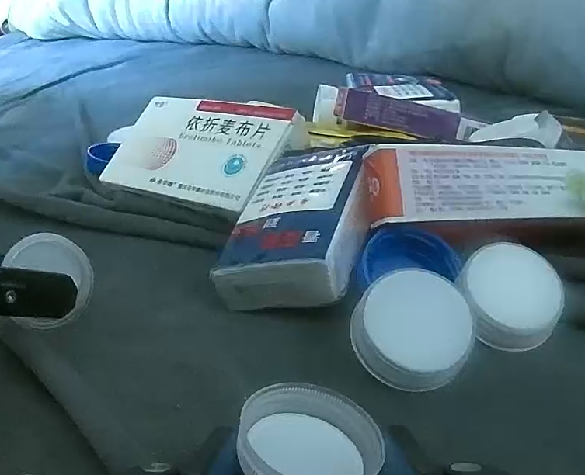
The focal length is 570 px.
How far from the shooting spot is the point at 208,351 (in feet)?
0.632

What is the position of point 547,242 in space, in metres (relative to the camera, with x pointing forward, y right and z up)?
(0.221, 0.104, 0.000)

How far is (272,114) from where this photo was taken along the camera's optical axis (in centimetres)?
27.7

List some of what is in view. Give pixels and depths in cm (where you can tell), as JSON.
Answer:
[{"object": "orange box", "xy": [485, 191], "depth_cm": 21.3}, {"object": "white-lined clear cap", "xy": [311, 447]}]

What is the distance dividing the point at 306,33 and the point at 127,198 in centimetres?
35.4

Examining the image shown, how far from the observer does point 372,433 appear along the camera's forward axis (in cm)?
13.3

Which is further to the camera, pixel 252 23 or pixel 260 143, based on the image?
pixel 252 23

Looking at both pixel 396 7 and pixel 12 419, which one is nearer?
pixel 12 419

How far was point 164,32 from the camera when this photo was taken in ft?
2.368

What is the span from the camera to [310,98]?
46.0cm

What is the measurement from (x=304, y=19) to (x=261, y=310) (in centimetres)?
43.5

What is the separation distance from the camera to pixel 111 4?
2.479 feet

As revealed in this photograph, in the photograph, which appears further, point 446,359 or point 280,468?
point 446,359

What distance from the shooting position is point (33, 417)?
0.547 feet

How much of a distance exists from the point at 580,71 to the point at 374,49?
0.203 meters

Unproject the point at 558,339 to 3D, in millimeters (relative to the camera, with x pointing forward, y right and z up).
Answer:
(183, 92, -34)

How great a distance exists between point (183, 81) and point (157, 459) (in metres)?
0.455

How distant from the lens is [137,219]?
0.276 metres
